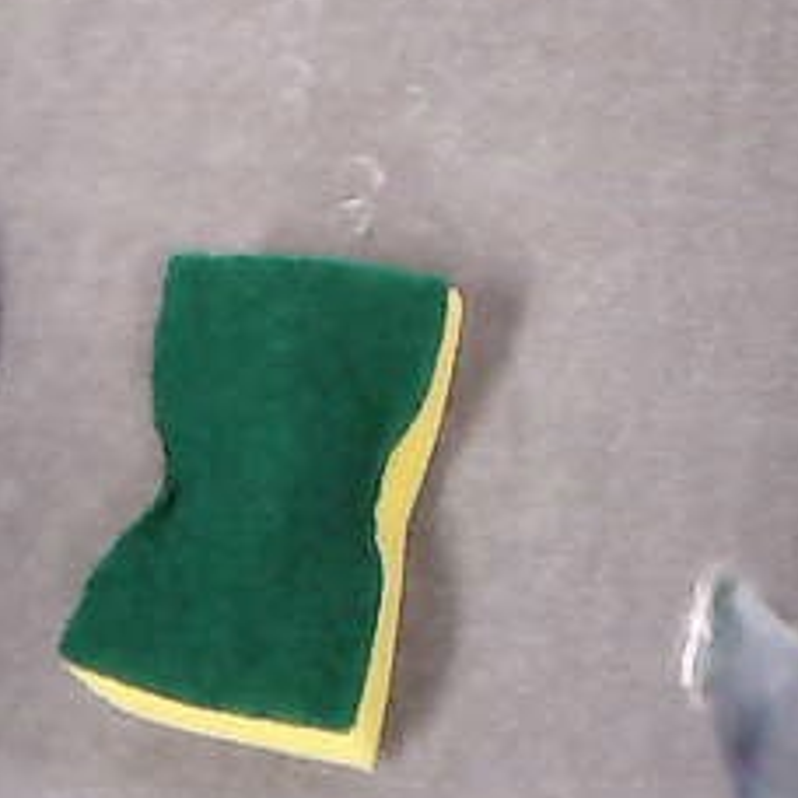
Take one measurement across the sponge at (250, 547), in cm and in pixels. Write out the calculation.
True span ≈ 10.4 cm
Endpoints: (213, 737), (308, 257)
Span in the image = √((308 − 213)² + (737 − 257)²) = 489 px
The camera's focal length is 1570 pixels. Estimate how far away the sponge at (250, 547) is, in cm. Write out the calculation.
Depth = focal length × true span ÷ span in the image = 1570 × 10.4 ÷ 489 = 33.4 cm
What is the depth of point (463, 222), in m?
0.375
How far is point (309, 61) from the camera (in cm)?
41.1
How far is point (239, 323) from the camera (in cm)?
34.5
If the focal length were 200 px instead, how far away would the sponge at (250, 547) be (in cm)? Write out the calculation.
Depth = focal length × true span ÷ span in the image = 200 × 10.4 ÷ 489 = 4.3 cm
